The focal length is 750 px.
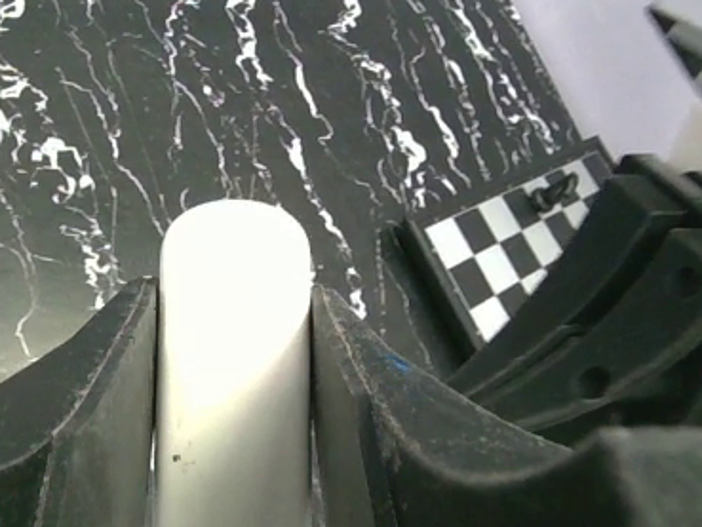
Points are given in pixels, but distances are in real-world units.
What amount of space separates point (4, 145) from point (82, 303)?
0.362 ft

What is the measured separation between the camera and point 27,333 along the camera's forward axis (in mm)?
404

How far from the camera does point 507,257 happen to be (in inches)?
25.41

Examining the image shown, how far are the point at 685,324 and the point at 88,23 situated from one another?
451 mm

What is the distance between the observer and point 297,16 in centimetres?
63.2

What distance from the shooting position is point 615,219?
20.4cm

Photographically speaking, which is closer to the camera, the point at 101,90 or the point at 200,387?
the point at 200,387

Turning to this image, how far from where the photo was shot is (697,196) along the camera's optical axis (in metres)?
0.200

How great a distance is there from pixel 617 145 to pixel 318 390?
776mm

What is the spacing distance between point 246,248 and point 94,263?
1.110ft

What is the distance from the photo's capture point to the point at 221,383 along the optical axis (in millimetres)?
128

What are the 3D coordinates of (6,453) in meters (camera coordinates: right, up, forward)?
(-0.031, -0.017, 0.065)

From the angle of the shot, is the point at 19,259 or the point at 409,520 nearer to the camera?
the point at 409,520

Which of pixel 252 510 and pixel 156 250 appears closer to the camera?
pixel 252 510

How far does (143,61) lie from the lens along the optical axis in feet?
1.696

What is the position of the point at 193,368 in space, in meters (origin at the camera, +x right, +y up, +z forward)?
(-0.027, -0.018, 0.128)

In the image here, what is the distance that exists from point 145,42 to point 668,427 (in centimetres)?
44.5

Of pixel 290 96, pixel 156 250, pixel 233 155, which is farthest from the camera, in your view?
pixel 290 96

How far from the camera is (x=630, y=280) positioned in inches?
8.01

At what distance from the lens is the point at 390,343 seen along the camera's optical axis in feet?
1.851

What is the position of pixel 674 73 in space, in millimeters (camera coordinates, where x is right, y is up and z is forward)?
(320, 191, 782)

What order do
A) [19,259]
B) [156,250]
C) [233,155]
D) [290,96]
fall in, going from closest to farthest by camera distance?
1. [19,259]
2. [156,250]
3. [233,155]
4. [290,96]

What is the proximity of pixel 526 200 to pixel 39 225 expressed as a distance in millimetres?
431
